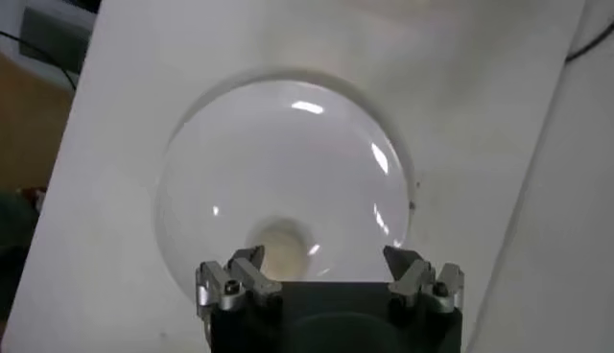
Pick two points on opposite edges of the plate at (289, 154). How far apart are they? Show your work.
Actual size: about 32.8 cm
Opposite edges: (156, 190), (411, 170)
Apparent size = sqrt((411 - 156)^2 + (190 - 170)^2) = 256 px
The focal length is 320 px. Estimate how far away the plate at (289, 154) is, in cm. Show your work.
Distance from the camera = focal length * actual size / apparent size = 320 * 32.8 / 256 = 41.0 cm
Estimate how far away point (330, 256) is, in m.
0.42
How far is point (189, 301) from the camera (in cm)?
40.8
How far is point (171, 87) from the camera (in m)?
0.39
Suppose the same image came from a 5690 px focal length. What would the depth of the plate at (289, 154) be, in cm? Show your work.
Distance from the camera = focal length * actual size / apparent size = 5690 * 32.8 / 256 = 729.0 cm
